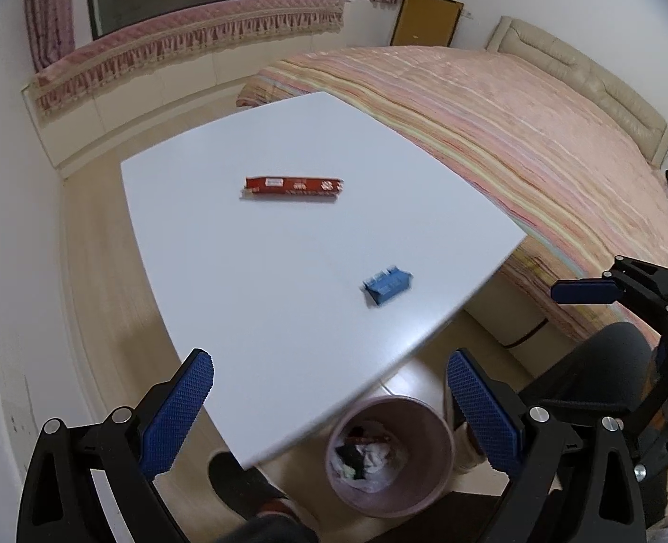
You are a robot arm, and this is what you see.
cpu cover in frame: nope
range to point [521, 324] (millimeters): 538
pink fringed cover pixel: [195, 43]
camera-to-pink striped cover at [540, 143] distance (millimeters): 607
